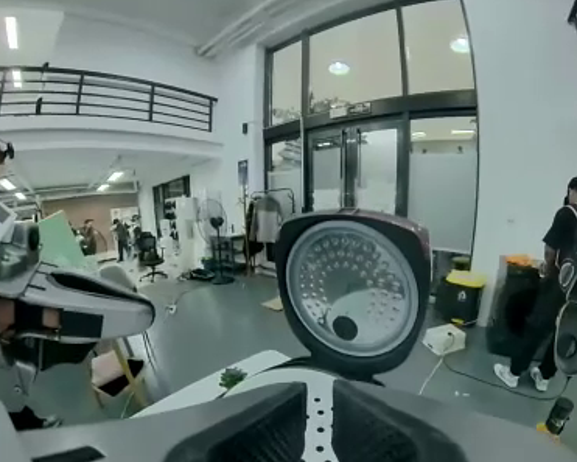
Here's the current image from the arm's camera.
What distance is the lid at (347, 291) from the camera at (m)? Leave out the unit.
0.35

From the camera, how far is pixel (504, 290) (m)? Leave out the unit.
1.45

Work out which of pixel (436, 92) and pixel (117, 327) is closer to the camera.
pixel (117, 327)

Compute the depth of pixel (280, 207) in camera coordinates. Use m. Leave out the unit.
3.91

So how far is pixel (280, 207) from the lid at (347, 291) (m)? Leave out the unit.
3.60

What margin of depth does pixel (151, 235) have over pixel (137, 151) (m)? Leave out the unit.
1.60

